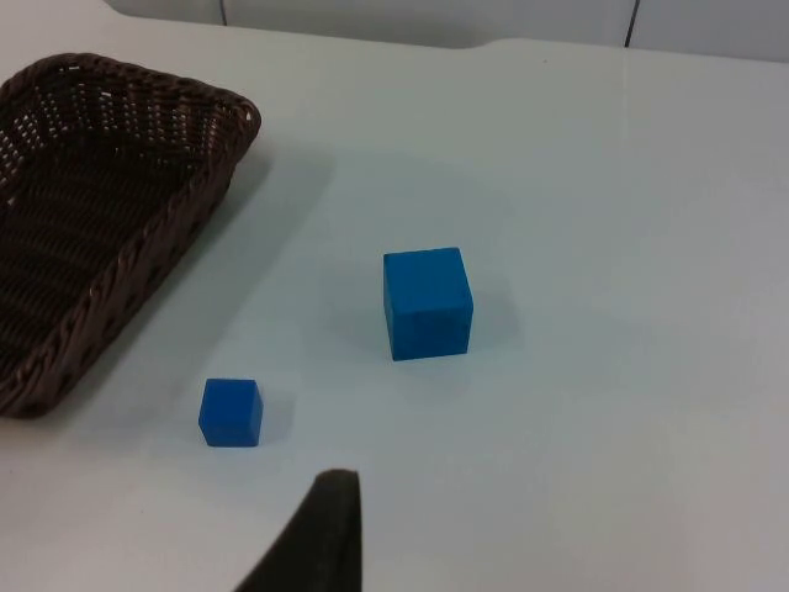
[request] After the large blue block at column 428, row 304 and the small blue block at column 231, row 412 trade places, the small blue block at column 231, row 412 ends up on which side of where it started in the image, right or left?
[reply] Right
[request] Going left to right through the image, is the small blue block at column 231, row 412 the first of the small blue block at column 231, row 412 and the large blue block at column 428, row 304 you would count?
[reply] Yes
